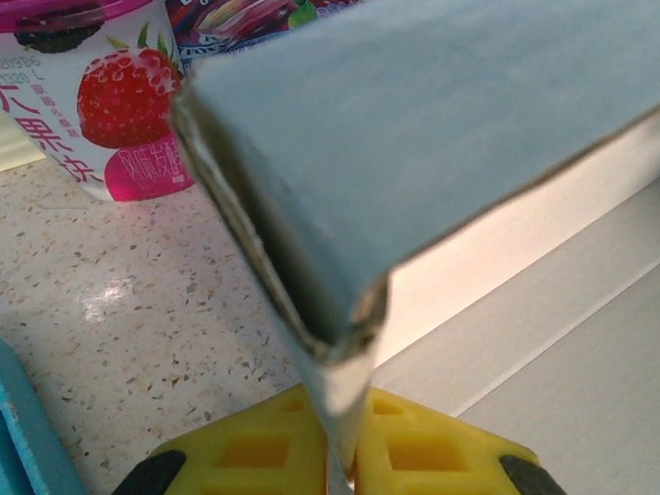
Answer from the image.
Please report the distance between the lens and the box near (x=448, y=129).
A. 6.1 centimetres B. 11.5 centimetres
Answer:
A
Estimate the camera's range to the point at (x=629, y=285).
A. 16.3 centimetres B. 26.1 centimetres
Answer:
A
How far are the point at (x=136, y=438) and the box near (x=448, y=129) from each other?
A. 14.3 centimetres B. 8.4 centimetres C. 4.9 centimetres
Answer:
A
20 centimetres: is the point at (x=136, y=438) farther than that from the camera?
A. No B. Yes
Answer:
A
